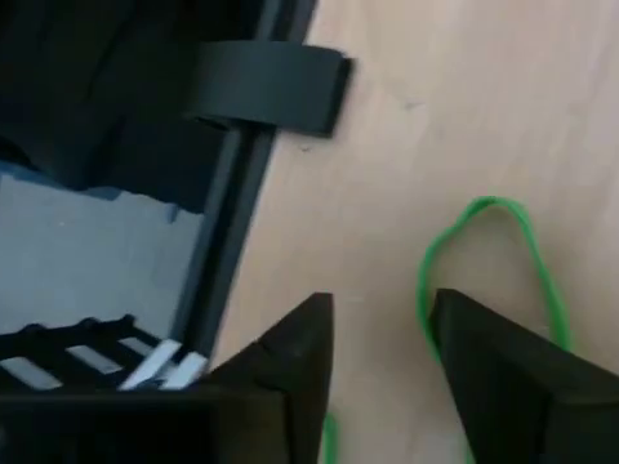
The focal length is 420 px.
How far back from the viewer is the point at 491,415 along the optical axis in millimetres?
71

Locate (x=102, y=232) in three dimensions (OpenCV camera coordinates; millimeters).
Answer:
(-544, 2, 1151)

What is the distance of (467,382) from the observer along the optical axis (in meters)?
0.081

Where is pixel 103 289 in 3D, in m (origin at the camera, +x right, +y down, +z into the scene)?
(-0.540, 0.152, 1.149)

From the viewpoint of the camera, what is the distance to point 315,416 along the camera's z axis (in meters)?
0.077

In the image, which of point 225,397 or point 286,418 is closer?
point 225,397

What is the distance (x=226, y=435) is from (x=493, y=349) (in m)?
0.050

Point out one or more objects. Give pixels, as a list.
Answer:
- green rubber band (423, 273)

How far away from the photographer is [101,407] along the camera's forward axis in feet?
0.120

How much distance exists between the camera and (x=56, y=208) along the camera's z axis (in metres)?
1.219

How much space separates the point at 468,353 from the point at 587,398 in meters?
0.029

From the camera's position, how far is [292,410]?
0.204ft

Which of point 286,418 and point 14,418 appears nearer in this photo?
point 14,418

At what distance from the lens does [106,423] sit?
37 millimetres

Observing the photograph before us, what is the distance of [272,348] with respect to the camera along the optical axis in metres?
0.073

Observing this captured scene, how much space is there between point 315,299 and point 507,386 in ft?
0.149

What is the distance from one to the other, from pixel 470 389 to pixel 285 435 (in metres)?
0.041
